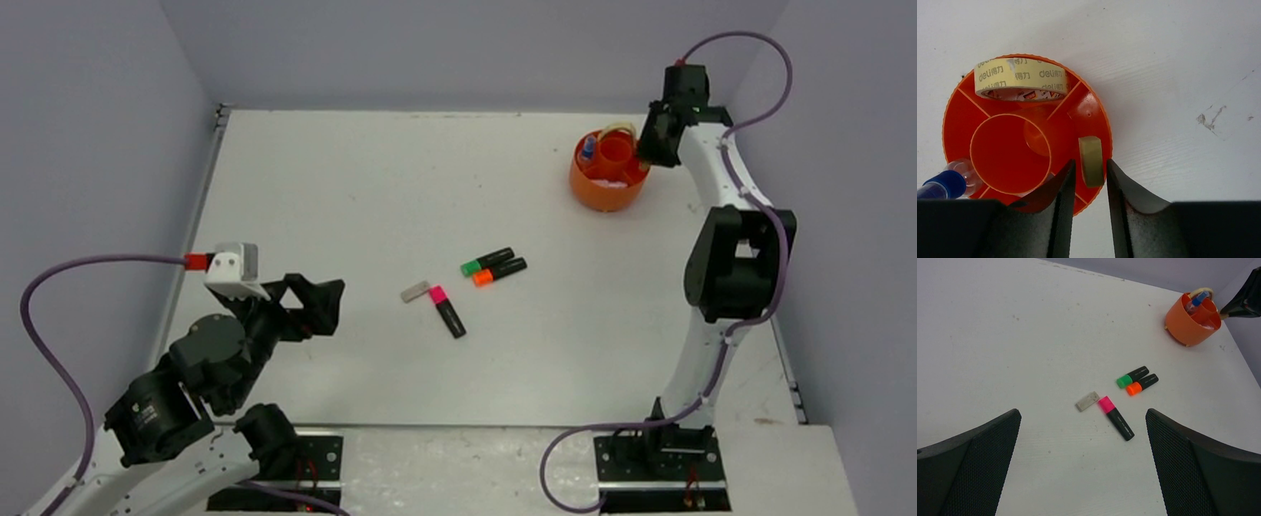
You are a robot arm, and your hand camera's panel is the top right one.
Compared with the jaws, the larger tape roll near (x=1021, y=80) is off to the left.
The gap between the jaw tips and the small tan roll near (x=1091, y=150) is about 1.0 cm.
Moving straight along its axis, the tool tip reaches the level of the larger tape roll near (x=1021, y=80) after 2.7 cm.
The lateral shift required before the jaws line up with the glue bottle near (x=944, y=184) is 10.3 cm left.
